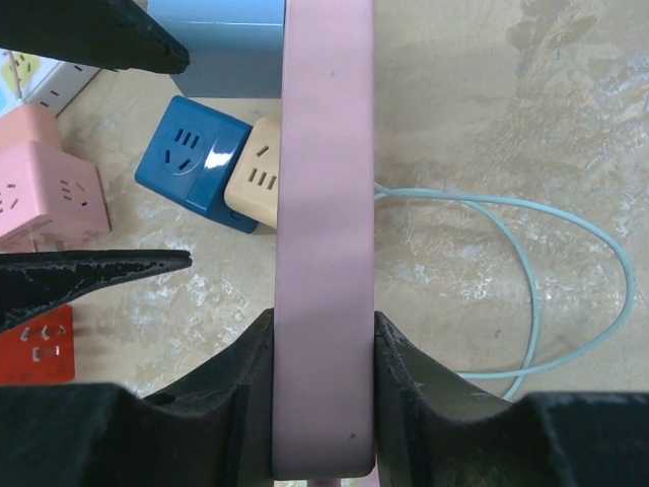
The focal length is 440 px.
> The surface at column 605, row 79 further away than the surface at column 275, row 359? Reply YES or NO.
YES
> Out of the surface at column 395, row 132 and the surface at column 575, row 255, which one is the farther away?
surface at column 395, row 132
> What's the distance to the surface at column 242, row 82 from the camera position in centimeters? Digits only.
15.9
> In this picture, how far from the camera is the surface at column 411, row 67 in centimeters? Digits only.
28.5
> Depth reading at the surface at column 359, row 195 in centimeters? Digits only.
12.4
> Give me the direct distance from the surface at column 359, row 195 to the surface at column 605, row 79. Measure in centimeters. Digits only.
20.9
